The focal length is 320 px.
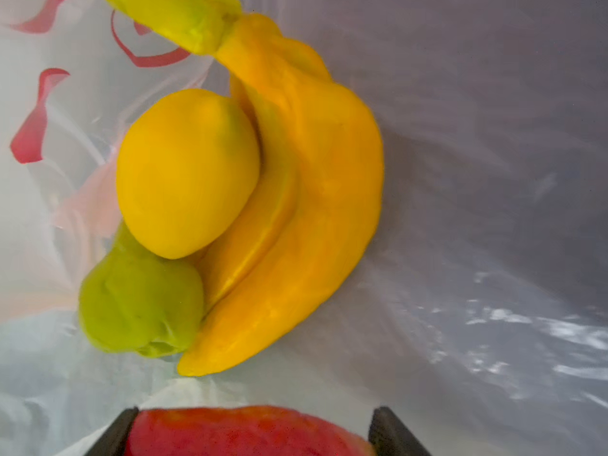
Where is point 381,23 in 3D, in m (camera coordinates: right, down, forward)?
(0.035, -0.090, 0.166)

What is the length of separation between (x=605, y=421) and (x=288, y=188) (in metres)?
0.137

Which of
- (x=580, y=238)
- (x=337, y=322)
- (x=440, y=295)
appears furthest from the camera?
(x=337, y=322)

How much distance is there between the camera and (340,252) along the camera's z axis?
0.142 m

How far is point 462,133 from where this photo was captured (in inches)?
5.84

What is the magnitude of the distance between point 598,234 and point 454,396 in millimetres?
81

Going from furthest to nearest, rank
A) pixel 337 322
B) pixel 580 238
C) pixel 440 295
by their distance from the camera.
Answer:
1. pixel 337 322
2. pixel 440 295
3. pixel 580 238

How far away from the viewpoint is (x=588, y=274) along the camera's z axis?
0.425 feet

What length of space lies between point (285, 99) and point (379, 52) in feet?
0.249

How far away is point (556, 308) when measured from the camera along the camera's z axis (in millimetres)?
135

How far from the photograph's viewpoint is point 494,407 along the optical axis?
147mm

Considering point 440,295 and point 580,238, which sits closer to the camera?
point 580,238

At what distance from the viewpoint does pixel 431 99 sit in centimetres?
15.5

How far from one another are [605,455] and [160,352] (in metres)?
0.186

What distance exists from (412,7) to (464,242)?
99mm

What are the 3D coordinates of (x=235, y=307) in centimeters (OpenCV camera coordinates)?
(-3.8, 4.0, 17.2)

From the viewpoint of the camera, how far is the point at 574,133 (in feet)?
0.421

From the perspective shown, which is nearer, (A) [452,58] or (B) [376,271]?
(A) [452,58]

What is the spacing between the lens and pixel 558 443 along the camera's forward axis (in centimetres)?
13.6

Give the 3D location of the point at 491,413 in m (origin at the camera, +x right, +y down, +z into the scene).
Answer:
(0.077, 0.074, 0.148)

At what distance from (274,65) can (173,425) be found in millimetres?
106

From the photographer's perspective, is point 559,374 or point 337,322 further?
point 337,322

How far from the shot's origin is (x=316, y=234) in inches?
5.52
